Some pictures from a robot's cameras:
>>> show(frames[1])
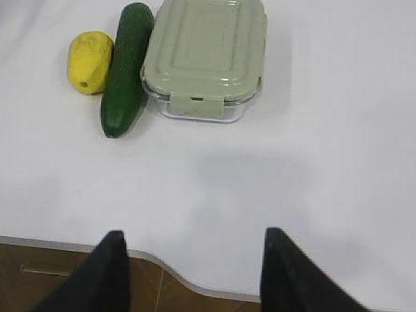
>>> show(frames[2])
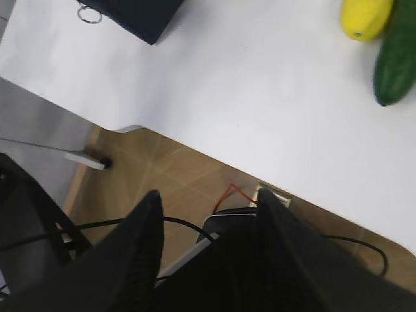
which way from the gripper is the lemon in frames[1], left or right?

left

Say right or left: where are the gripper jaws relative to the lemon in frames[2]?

left

